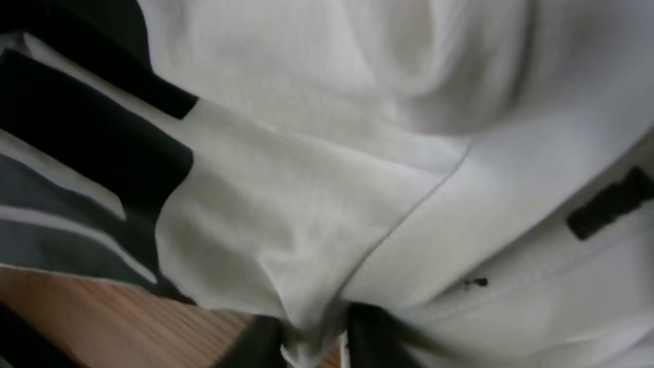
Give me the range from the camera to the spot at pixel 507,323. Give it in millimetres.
88 mm

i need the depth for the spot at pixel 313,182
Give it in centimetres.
8.6 cm

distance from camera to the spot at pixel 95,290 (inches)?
8.4 in

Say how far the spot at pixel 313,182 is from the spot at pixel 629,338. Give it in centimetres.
8.8 cm

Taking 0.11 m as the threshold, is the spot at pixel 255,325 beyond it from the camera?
No

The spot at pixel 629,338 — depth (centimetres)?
8.2 cm

